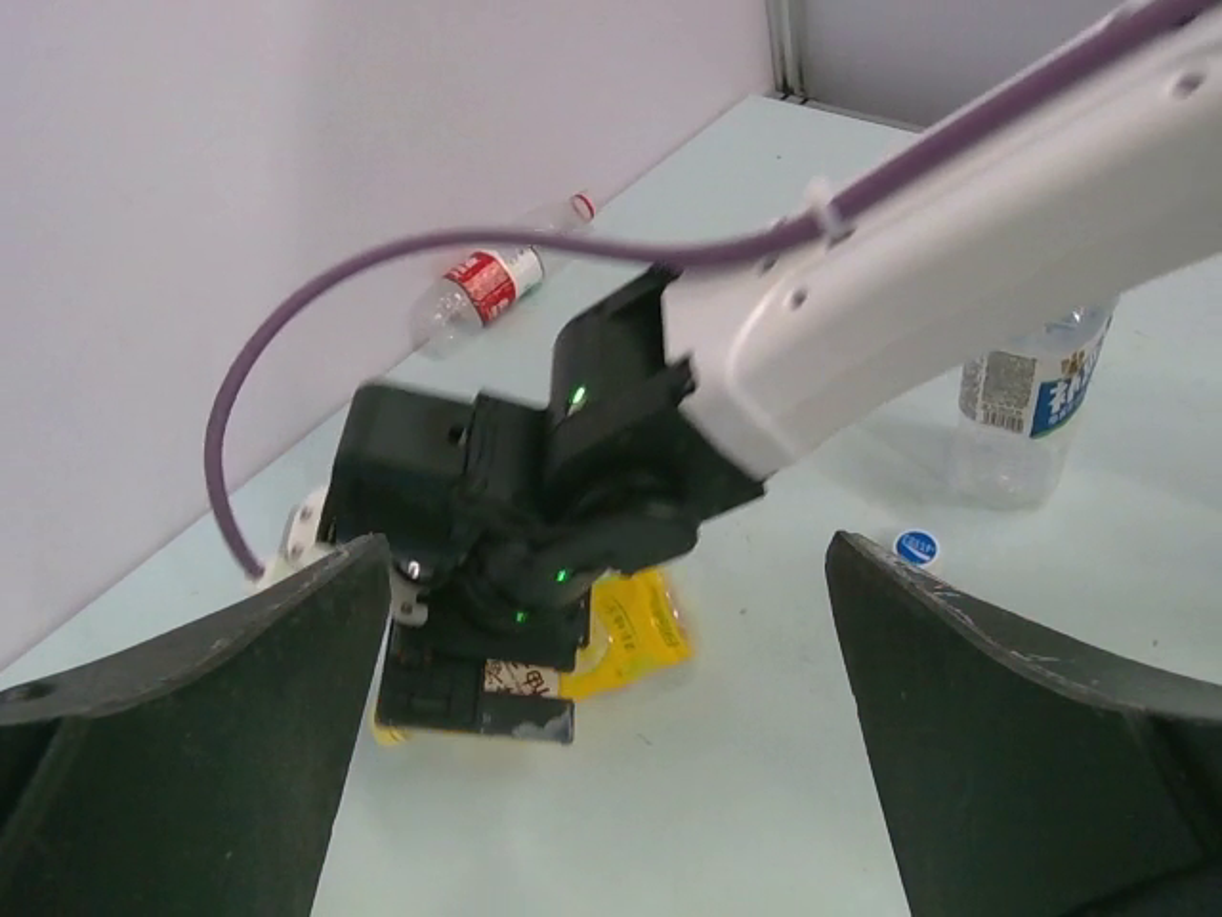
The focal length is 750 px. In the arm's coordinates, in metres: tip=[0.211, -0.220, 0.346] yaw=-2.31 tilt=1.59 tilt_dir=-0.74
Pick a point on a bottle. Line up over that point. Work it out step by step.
Bottle: at (1024, 390)
Going straight down, the gripper lands at: (778, 892)
Offset right in the picture: about 0.175 m
Offset up in the picture: about 0.209 m
Picture right, in the arm's axes = (cos(yaw), sin(yaw)) = (cos(-2.31), sin(-2.31)) = (-0.674, -0.739)
Picture up, in the arm's axes = (-sin(yaw), cos(yaw)) = (0.739, -0.674)
Move = offset right * picture right + offset up * picture up = 0.175 * (-0.674, -0.739) + 0.209 * (0.739, -0.674) = (0.037, -0.270) m
Goal = tip + move = (0.211, -0.220) + (0.037, -0.270) = (0.248, -0.490) m
Distance to move = sqrt(0.037^2 + (-0.270)^2) = 0.273 m
Lined up already (within 0.02 m)? 0.273 >= 0.02, so no
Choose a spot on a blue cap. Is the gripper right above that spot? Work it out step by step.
Blue cap: at (913, 545)
Going straight down, the gripper lands at: (778, 892)
Offset right in the picture: about 0.115 m
Offset up in the picture: about 0.189 m
Picture right, in the arm's axes = (cos(yaw), sin(yaw)) = (cos(-2.31), sin(-2.31)) = (-0.674, -0.739)
Picture up, in the arm's axes = (-sin(yaw), cos(yaw)) = (0.739, -0.674)
Move = offset right * picture right + offset up * picture up = 0.115 * (-0.674, -0.739) + 0.189 * (0.739, -0.674) = (0.062, -0.212) m
Goal = tip + move = (0.211, -0.220) + (0.062, -0.212) = (0.273, -0.432) m
Distance to move = sqrt(0.062^2 + (-0.212)^2) = 0.221 m
Lined up (within 0.02 m)? 0.221 >= 0.02, so no
